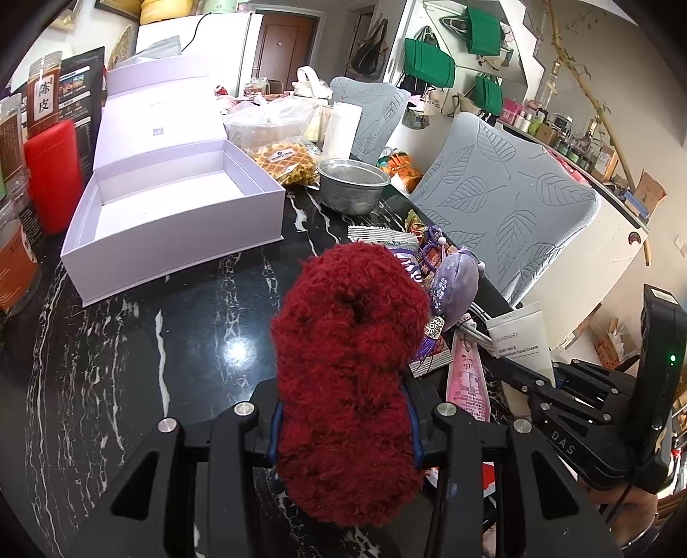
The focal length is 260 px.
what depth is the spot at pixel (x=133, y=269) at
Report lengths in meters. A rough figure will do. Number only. 0.18
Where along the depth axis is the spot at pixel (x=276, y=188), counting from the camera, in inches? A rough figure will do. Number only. 10
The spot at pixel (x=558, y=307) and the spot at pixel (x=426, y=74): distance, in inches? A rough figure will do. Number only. 69
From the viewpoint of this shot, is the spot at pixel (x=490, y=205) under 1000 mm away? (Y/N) Y
